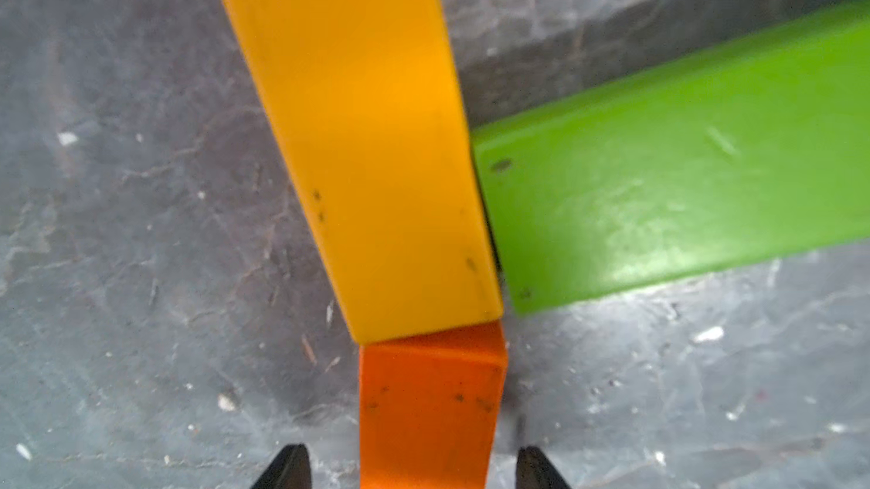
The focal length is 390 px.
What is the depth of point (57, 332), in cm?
10.3
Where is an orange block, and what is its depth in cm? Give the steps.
Pixel: (425, 455)
Edges: (360, 465), (488, 465)
Apparent size = 488 - 360 = 128 px
Physical size: about 2.7 cm
Depth = focal length * physical size / apparent size = 390 * 2.7 / 128 = 8.2 cm
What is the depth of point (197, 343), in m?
0.099
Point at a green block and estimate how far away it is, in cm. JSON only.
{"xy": [723, 150], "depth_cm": 5.5}
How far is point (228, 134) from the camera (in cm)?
7.7
